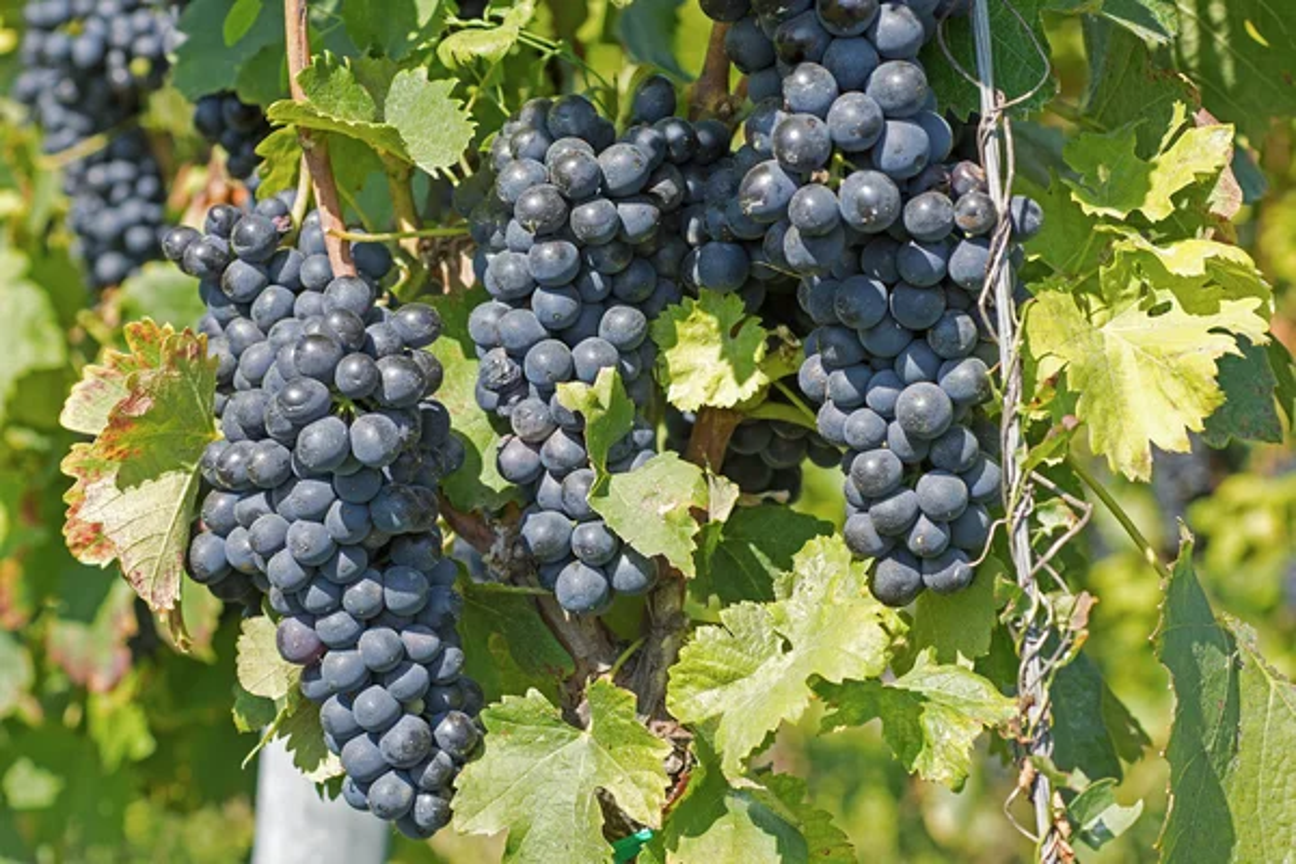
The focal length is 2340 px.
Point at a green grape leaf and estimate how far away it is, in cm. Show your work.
Pixel: (145, 469)
Endpoints: (126, 579), (173, 331)
Apparent size = √((173 - 126)² + (579 - 331)²) = 252 px
True size ≈ 7.6 cm
Distance from the camera = focal length · true size / apparent size = 2340 · 7.6 / 252 = 70.6 cm
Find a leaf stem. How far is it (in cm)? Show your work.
Pixel: (1119, 517)
Endpoints: (1070, 456), (1169, 577)
Apparent size = √((1169 - 1070)² + (577 - 456)²) = 156 px
True size ≈ 4.7 cm
Distance from the camera = focal length · true size / apparent size = 2340 · 4.7 / 156 = 70.5 cm
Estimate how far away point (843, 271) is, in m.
0.663
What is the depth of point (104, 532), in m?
0.701
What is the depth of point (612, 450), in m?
0.691
